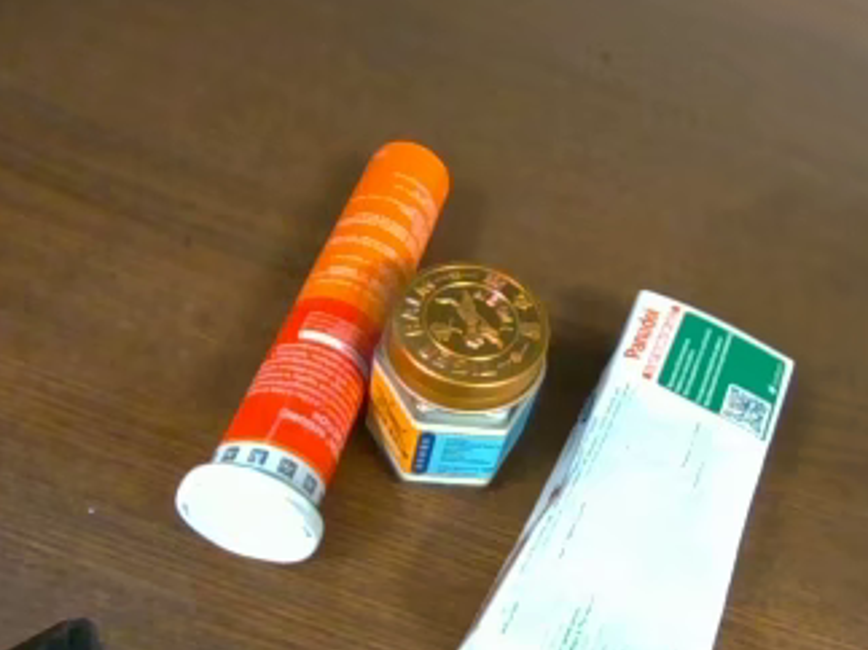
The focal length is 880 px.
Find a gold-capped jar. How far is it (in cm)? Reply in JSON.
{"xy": [460, 366], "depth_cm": 20.4}
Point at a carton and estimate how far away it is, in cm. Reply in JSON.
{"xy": [589, 637], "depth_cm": 19.5}
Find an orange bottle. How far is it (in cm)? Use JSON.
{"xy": [251, 492], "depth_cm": 19.7}
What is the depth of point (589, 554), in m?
0.206
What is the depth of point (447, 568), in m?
0.226
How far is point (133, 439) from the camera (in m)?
0.229
